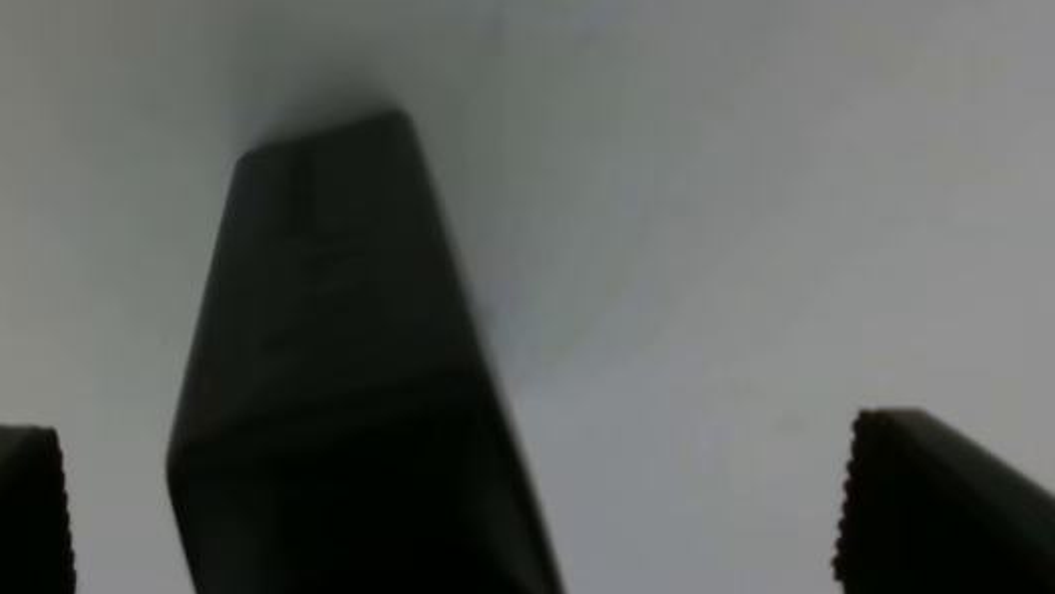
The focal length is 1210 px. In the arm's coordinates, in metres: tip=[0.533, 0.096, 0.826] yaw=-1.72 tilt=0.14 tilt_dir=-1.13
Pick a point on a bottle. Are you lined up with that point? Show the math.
Bottle: at (343, 376)
Where the gripper would land: (456, 454)
Offset right in the picture ≈ -0.011 m
Offset up in the picture ≈ 0.005 m
Picture right, in the arm's axes = (cos(yaw), sin(yaw)) = (cos(-1.72), sin(-1.72)) = (-0.149, -0.989)
Picture up, in the arm's axes = (-sin(yaw), cos(yaw)) = (0.989, -0.149)
Move = offset right × picture right + offset up × picture up = -0.011 × (-0.149, -0.989) + 0.005 × (0.989, -0.149) = (0.007, 0.010) m
Goal = tip + move = (0.533, 0.096) + (0.007, 0.010) = (0.540, 0.106) m
Distance to move = √(0.007² + 0.010²) = 0.012 m
Lined up (within 0.02 m)? 0.012 < 0.02, so yes
